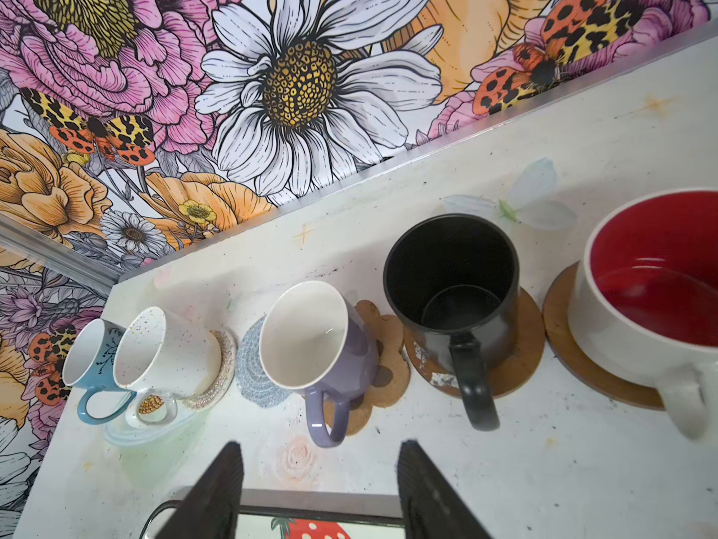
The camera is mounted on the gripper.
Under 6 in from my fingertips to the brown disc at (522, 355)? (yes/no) No
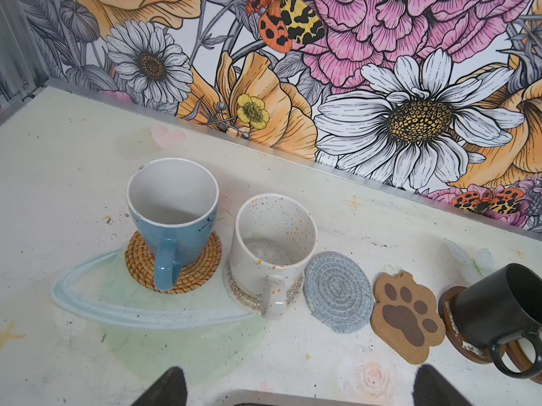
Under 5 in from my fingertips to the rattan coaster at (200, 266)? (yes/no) No
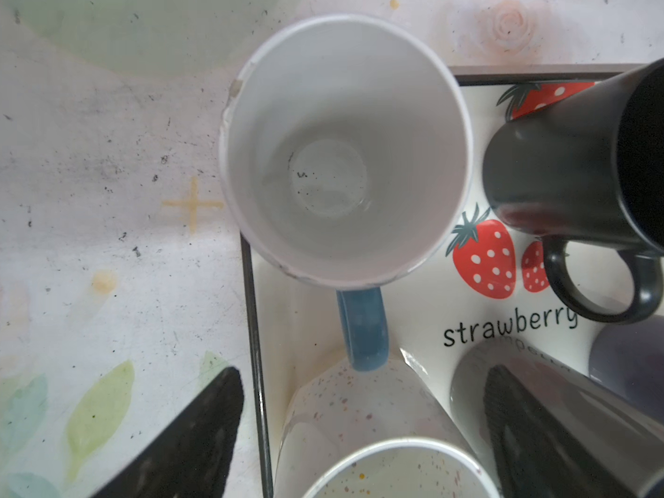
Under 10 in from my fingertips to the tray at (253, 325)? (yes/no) Yes
